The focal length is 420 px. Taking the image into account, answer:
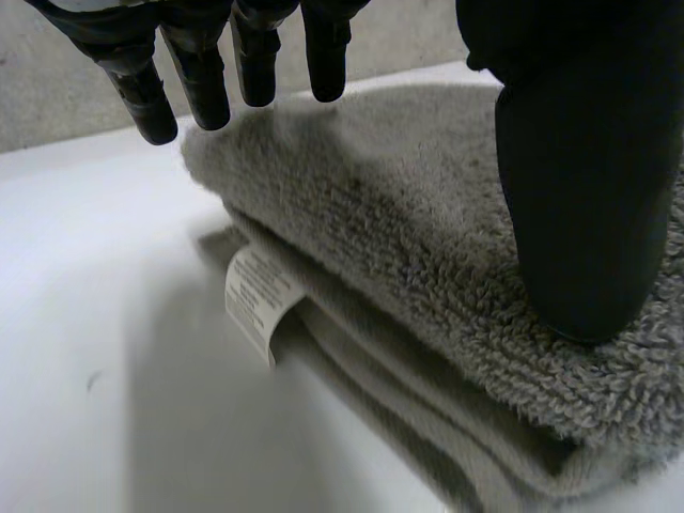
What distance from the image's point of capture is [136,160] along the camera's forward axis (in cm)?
47.4

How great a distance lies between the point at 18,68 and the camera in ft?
1.646

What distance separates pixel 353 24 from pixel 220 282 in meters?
0.547

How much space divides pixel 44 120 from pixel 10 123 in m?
0.036

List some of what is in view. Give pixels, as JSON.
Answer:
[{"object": "white label", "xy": [255, 304]}, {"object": "towel", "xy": [405, 234]}]

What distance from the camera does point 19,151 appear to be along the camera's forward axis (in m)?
0.531

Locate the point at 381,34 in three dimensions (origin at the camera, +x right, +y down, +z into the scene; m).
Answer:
(0.063, -0.376, 0.695)

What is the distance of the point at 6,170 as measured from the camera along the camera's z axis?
47.6 cm

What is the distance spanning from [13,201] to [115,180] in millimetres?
93

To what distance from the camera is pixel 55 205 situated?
0.392 metres

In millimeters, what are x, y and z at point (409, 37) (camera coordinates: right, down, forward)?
(116, -385, 722)

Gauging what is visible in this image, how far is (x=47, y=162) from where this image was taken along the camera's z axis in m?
0.488

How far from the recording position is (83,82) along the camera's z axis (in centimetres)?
53.6

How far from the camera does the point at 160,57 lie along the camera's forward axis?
1.850 feet
